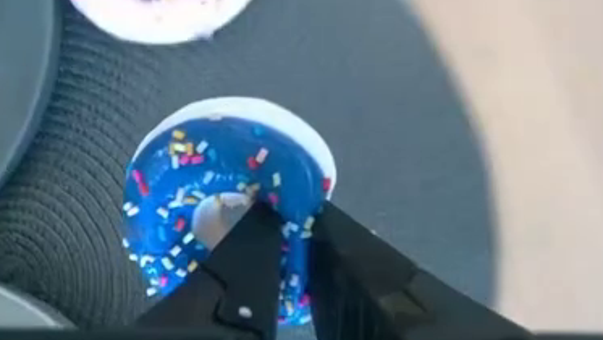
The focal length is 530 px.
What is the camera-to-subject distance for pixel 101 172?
0.201 metres

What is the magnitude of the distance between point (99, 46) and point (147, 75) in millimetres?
25

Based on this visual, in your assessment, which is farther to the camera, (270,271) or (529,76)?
(529,76)

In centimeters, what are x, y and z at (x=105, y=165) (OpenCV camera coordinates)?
(-7.7, -0.2, 20.0)

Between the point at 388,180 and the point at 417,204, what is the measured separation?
13 millimetres

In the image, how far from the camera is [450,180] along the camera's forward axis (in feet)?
0.629

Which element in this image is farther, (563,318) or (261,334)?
(563,318)

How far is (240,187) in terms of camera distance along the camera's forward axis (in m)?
0.099

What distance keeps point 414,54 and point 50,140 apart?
5.73 inches

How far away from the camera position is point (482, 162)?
0.191 meters

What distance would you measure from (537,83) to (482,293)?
75 mm

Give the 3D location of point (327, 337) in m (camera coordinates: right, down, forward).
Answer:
(0.004, 0.029, 0.092)

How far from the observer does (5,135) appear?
7.75 inches

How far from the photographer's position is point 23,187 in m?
0.203

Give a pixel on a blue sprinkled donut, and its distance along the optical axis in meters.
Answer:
(206, 190), 0.100 meters

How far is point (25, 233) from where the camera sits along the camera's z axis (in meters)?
0.203

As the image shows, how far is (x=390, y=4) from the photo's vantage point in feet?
0.636

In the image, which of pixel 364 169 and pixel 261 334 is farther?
pixel 364 169
